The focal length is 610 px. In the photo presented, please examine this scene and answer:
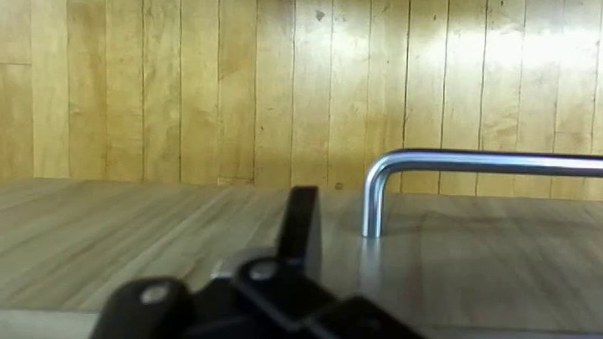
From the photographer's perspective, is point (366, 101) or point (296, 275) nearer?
point (296, 275)

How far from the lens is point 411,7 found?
0.898m

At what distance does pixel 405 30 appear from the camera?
0.904 m

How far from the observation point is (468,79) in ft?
2.972

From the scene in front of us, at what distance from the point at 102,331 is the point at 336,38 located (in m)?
0.844

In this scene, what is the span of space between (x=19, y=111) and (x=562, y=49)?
0.826 m

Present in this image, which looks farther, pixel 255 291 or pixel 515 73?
pixel 515 73

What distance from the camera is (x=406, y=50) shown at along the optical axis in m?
0.908

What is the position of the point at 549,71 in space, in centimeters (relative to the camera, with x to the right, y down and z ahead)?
(37.8, -15.0, 89.3)

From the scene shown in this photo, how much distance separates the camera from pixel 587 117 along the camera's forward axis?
896 mm

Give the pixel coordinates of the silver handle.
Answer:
(522,163)

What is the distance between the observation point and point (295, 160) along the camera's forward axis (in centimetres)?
94.2

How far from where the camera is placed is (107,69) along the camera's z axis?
948 millimetres

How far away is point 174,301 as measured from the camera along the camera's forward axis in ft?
0.362

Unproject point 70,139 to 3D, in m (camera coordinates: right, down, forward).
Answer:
(-0.346, -0.046, 0.966)

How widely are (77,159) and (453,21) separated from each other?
606 millimetres

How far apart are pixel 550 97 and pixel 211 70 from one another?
1.693 feet
